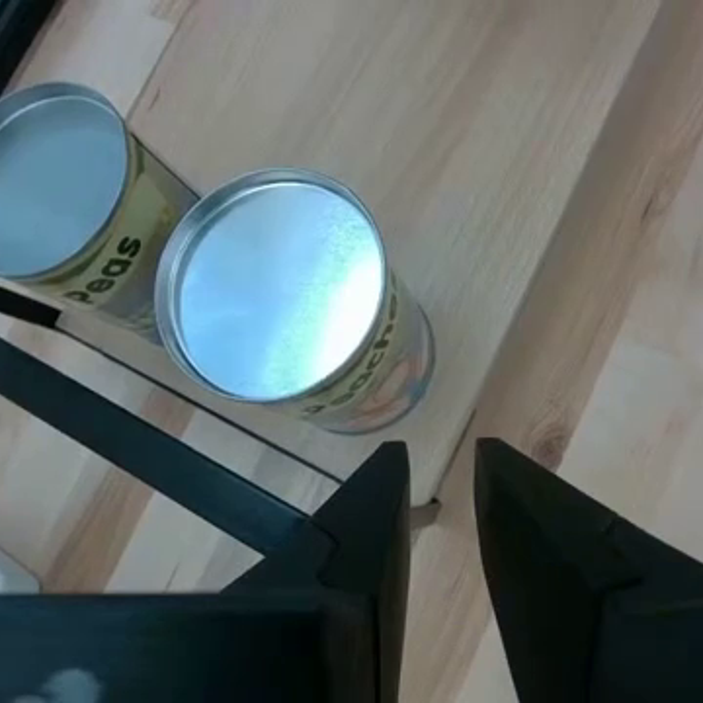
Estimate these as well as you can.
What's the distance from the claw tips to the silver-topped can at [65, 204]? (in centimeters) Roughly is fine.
16 cm

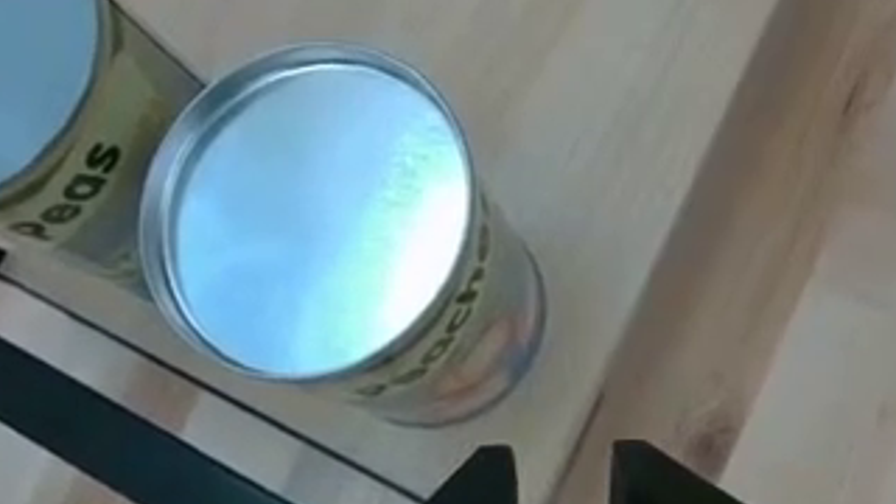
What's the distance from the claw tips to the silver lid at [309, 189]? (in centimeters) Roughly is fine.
9 cm

